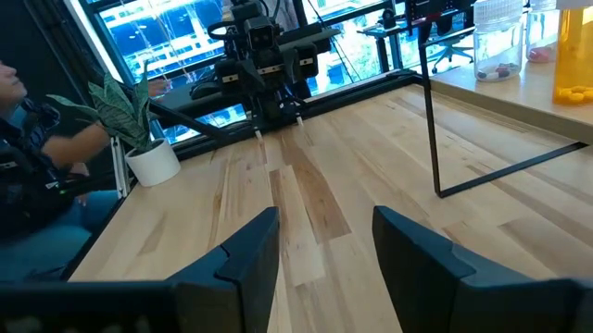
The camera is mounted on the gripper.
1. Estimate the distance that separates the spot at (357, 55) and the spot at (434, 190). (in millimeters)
Approximately 3161 millimeters
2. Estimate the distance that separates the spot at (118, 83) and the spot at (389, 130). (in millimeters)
Approximately 557 millimeters
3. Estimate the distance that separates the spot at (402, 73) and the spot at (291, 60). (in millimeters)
Approximately 371 millimeters
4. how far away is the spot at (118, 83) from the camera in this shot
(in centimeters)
Approximately 62 centimeters
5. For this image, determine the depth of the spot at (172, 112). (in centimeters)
Approximately 70 centimeters
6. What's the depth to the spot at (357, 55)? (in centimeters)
Approximately 325 centimeters
